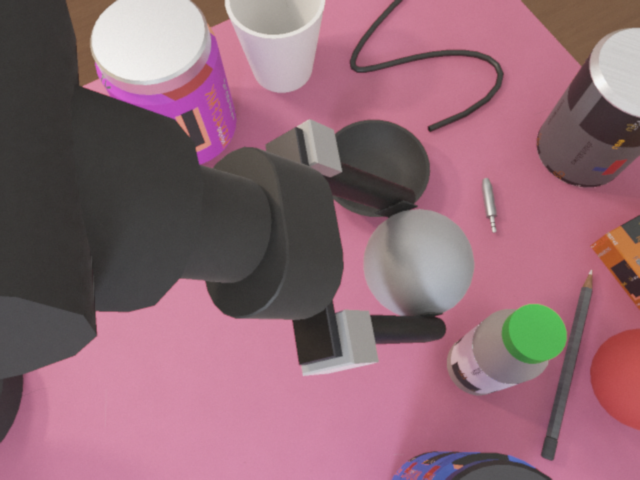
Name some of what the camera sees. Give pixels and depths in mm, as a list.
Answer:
- jar (167, 67): 364 mm
- can (596, 116): 381 mm

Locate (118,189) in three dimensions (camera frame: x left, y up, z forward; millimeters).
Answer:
(54, 14, 148)

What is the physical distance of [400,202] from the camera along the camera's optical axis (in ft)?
1.076

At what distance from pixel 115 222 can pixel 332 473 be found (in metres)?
0.295

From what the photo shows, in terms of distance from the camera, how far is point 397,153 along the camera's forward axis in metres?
0.462

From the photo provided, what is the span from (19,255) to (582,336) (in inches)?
15.97

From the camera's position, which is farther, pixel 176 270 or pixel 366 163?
pixel 366 163

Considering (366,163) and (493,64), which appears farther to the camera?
(493,64)

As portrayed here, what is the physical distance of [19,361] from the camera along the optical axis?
147mm

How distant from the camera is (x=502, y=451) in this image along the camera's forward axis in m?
0.387

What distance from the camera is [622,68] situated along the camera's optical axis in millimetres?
368

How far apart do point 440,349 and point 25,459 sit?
30.6 centimetres

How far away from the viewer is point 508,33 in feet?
1.690

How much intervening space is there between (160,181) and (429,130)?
1.178 ft

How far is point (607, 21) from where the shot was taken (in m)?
1.283

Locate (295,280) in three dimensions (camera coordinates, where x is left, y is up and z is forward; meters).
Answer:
(0.009, -0.015, 0.211)

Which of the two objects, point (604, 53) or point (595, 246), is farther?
point (595, 246)

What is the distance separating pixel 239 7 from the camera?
0.448 m
